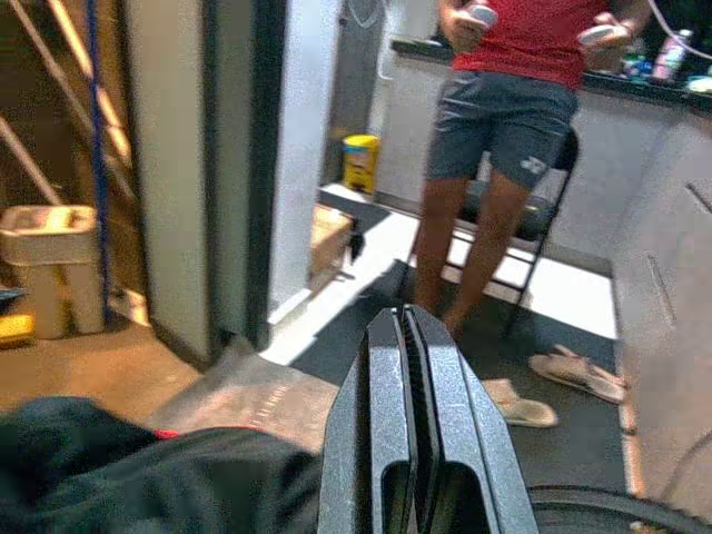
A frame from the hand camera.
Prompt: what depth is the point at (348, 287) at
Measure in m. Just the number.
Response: 1.604

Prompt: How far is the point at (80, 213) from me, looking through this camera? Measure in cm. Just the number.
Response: 118.5

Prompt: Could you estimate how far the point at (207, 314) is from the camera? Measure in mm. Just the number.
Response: 1044

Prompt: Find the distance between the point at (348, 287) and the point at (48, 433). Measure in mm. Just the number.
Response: 1303

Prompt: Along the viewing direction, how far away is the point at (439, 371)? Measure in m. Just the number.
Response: 0.081

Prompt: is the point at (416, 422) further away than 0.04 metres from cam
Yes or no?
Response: Yes.

